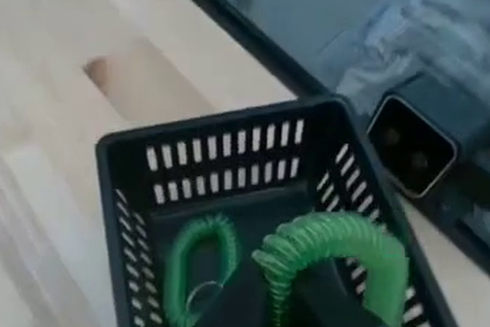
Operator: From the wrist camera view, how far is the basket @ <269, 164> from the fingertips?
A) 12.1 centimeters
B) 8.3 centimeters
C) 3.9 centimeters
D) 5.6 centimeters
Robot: A
